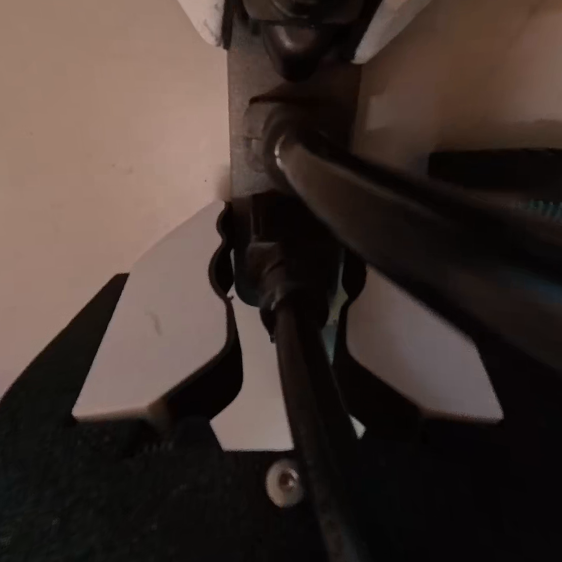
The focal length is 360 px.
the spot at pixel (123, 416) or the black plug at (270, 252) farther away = the black plug at (270, 252)
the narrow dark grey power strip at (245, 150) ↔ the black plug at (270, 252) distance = 32 mm
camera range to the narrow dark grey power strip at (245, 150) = 104 mm
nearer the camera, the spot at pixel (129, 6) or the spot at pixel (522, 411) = the spot at pixel (522, 411)
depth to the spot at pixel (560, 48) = 106 mm
